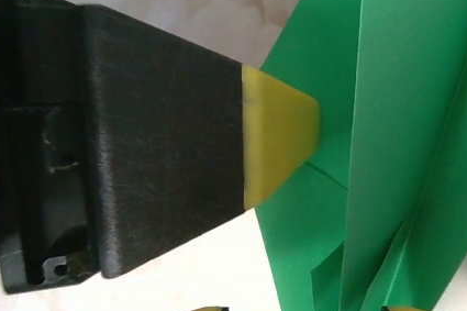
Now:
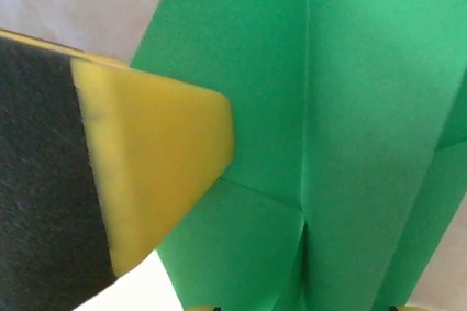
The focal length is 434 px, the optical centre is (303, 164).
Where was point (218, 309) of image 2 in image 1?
on the gripper
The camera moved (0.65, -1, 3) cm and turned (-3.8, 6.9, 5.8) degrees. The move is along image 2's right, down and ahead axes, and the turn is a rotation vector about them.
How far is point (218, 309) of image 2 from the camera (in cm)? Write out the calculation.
Match in image 1: it moves with the camera, so can't triangulate
Depth ≈ 9.0 cm
